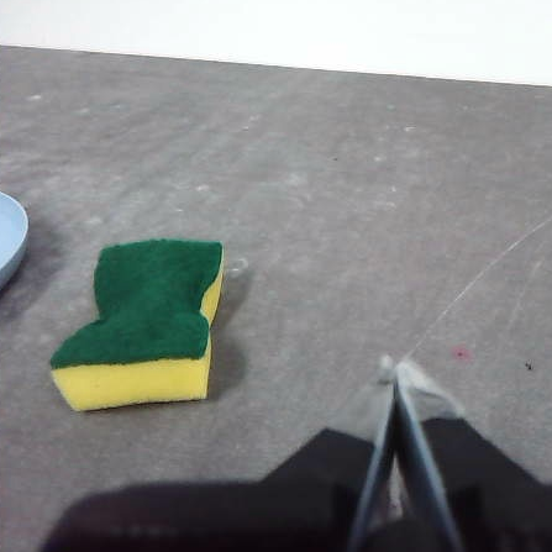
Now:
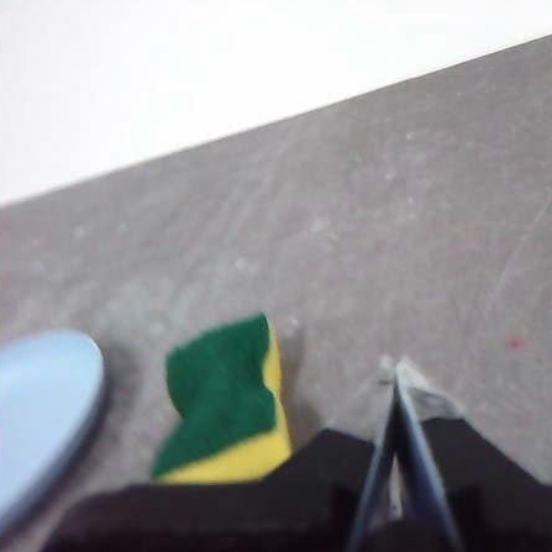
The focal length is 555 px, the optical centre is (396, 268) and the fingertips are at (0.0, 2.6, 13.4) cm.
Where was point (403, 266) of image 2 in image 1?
[370, 246]
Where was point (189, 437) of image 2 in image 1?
[105, 338]
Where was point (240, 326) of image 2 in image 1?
[192, 247]
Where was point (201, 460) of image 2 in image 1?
[114, 364]
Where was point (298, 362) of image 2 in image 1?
[237, 302]
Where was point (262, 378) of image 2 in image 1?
[200, 305]
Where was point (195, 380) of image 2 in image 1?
[127, 283]
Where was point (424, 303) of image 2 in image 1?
[382, 288]
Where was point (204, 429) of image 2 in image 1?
[124, 334]
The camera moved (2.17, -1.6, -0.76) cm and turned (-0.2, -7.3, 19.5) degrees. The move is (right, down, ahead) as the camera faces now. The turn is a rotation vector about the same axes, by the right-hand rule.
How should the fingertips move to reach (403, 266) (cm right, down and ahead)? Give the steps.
Same point in image 1: (370, 246)
Lens distortion: small
With the camera's turn undone = (370, 246) rotated by (0.2, 7.3, -19.5) degrees = (433, 242)
Shift in x = 433 - 403 = 30 px
Pixels from centre = 433 - 396 = 37 px
Depth = (focal length × move right - pixels from centre × move ahead) / shift = (555 × 2.17 - 37 × (-0.76)) / 30 = (1204.35 - (-28.12)) / 30 = 1232.47 / 30 = 41.1 cm
Right of the camera = (x - centre x) × depth / focal length = (403 - 396) × 41.1 / 555 = 0.5 cm
Down from the camera = (y - centre y) × depth / focal length = (266 - 268) × 41.1 / 555 = -0.1 cm
Offset = (right, down, depth) - fingertips = (0.5, -0.1, 41.1) - (0.0, 2.6, 13.4) = (0.5, -2.7, 27.7) cm
Is that point where the fingertips would close? no
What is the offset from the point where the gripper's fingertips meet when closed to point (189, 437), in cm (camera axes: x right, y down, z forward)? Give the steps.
Same point in image 1: (105, 338)
Lens distortion: small
With the camera's turn undone = (105, 338) rotated by (0.2, 7.3, -19.5) degrees = (226, 409)
Shift in x = 226 - 189 = 37 px
Pixels from centre = 226 - 396 = -170 px
Depth = (focal length × move right - pixels from centre × move ahead) / shift = (555 × 2.17 - (-170) × (-0.76)) / 37 = (1204.35 - 129.2) / 37 = 1075.15 / 37 = 29.1 cm
Right of the camera = (x - centre x) × depth / focal length = (189 - 396) × 29.1 / 555 = -10.9 cm
Down from the camera = (y - centre y) × depth / focal length = (437 - 268) × 29.1 / 555 = 8.9 cm
Offset = (right, down, depth) - fingertips = (-10.9, 8.9, 29.1) - (0.0, 2.6, 13.4) = (-10.9, 6.3, 15.7) cm
Is that point where the fingertips would close? no
